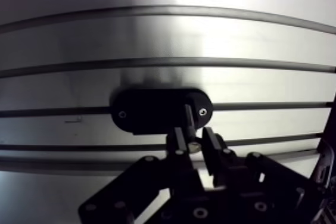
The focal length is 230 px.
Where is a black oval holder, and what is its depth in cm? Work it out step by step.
Location: (151, 110)
Edges: (109, 111), (212, 111)
Size in pixels = 212 - 109 = 103 px
Actual size ≈ 10.4 cm
Distance = focal length * actual size / size in pixels = 230 * 10.4 / 103 = 23.2 cm
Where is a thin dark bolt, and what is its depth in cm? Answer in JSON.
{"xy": [188, 118], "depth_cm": 18.9}
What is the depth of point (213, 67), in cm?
22.0
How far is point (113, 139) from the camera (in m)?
0.255
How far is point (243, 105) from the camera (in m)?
0.247
